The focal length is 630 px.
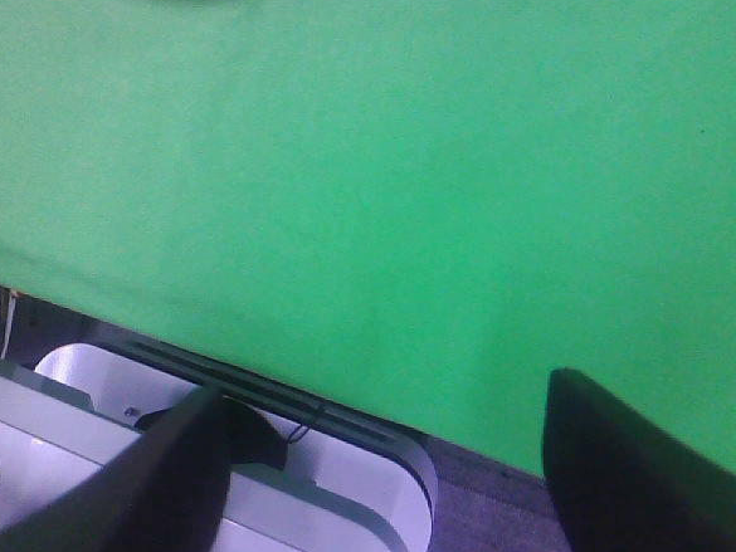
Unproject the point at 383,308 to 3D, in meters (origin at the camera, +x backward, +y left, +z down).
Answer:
(-0.300, -0.007, 0.016)

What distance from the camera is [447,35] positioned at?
0.977 feet

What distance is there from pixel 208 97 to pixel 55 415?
0.342 metres

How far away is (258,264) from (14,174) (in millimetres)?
145

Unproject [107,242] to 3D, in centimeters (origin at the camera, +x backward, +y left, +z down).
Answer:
(-32.7, 13.4, -1.8)

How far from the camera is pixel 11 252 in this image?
1.108 feet

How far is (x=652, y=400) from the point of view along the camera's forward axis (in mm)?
276

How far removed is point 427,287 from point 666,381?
11.1 cm

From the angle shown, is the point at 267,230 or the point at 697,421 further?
the point at 267,230

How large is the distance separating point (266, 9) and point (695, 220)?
226 millimetres

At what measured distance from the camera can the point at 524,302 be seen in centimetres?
28.8

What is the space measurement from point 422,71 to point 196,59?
116 mm

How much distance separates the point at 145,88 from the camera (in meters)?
0.326

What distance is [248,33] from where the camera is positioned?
316 mm

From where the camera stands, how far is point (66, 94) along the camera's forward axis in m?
0.334

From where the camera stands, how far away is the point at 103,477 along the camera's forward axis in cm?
8.6

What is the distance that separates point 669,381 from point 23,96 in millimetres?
351

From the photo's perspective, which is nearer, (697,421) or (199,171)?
(697,421)

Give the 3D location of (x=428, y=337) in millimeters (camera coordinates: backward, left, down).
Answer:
(-296, -28, 29)

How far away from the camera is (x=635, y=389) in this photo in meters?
0.277

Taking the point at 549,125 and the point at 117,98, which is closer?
the point at 549,125
